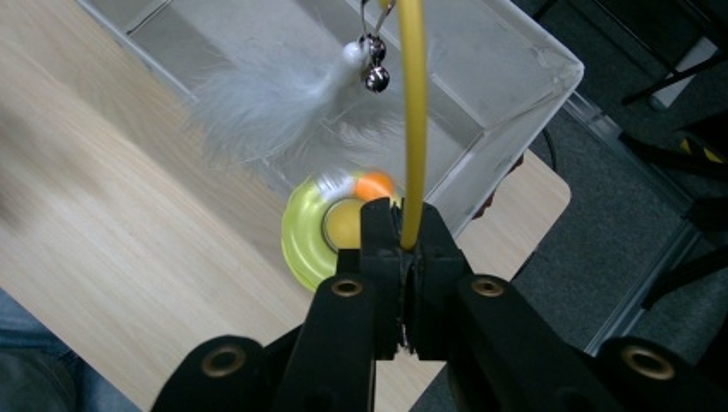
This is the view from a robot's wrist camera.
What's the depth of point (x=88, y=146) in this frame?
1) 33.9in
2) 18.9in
2) 18.9in

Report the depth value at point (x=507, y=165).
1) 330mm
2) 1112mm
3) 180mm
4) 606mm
1) 330mm

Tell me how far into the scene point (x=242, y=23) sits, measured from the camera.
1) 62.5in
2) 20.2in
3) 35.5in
2) 20.2in

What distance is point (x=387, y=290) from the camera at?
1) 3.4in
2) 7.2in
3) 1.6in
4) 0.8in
1) 3.4in

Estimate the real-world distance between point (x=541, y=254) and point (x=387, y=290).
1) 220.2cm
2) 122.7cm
2) 122.7cm

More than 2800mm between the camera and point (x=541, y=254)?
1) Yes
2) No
2) No

